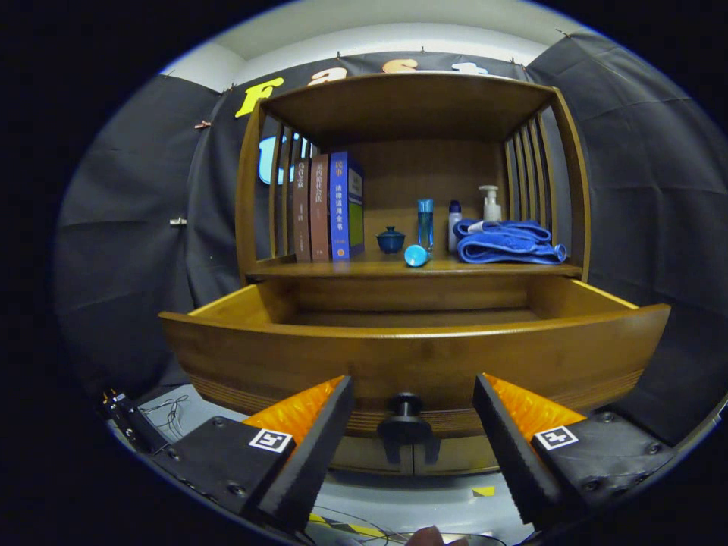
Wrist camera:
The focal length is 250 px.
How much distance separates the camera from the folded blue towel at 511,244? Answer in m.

0.327 meters

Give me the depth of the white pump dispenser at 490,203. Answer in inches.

20.0 inches

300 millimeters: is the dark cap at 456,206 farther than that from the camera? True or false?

true

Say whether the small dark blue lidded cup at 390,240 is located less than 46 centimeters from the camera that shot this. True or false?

false

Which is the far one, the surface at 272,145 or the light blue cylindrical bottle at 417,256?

the surface at 272,145

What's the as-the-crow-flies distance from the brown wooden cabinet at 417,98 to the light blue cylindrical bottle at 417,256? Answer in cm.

36.6 centimeters

